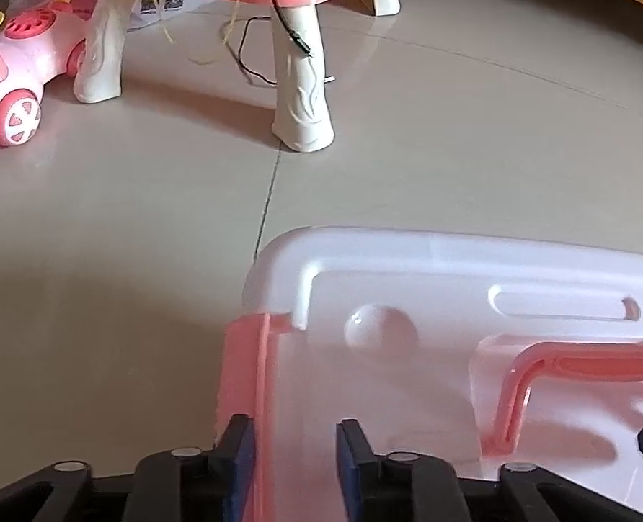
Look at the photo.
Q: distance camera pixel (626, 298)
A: about 23 cm
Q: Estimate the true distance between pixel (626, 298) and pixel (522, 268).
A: about 6 cm
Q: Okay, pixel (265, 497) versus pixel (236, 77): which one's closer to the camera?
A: pixel (265, 497)
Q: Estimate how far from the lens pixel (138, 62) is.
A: about 55 cm
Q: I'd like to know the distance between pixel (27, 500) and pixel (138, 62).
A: about 57 cm
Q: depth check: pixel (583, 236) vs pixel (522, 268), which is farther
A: pixel (583, 236)
